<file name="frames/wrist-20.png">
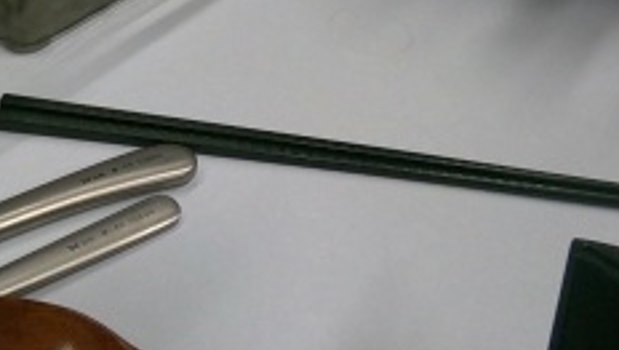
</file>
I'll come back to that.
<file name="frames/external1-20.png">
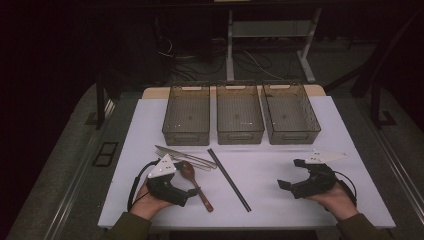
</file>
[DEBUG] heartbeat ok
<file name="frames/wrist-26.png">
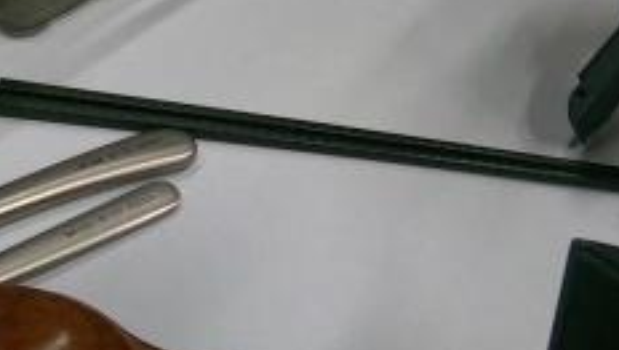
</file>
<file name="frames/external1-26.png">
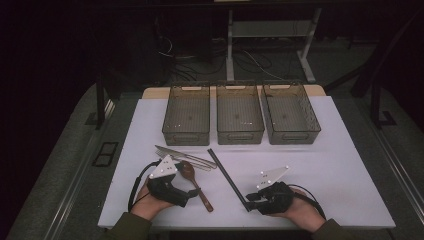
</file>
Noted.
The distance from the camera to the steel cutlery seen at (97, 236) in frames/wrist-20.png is 0.167 m.
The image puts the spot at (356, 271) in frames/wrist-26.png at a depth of 0.178 m.
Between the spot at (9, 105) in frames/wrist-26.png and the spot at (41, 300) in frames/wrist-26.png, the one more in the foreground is the spot at (41, 300) in frames/wrist-26.png.
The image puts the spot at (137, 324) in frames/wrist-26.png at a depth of 0.149 m.
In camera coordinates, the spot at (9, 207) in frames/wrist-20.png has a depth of 0.164 m.
